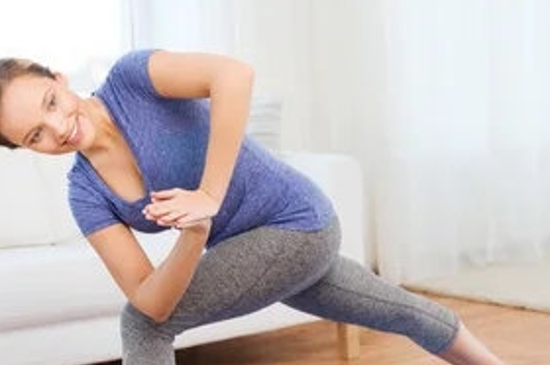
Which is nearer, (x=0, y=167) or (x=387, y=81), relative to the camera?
(x=0, y=167)

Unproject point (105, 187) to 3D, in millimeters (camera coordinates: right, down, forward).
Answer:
(-306, 9, 2550)

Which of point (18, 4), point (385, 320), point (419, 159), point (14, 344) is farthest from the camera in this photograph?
point (419, 159)

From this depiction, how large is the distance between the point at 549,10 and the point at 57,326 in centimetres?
301

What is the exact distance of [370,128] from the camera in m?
5.18

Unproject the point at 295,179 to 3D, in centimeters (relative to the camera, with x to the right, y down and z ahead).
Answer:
(4, -1, 273)

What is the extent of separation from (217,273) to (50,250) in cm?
110

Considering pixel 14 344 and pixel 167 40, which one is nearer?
pixel 14 344

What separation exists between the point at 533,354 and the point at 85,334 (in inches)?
53.1

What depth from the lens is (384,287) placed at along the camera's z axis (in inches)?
114

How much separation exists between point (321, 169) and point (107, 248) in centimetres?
161

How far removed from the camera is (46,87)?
2412 mm

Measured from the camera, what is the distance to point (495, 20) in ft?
18.2

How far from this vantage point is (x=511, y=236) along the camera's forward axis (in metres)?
5.70

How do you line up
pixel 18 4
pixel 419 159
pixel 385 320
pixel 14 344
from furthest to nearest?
pixel 419 159 > pixel 18 4 > pixel 14 344 > pixel 385 320

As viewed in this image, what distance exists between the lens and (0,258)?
11.5 feet

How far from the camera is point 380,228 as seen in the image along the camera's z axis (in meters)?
5.21

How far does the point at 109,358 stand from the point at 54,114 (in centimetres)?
132

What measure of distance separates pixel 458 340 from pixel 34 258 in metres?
1.12

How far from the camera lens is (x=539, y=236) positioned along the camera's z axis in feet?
18.7

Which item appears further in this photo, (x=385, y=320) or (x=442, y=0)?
(x=442, y=0)

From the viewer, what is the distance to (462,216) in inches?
220

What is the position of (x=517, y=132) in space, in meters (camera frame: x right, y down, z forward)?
(0.98, -0.20, 5.70)
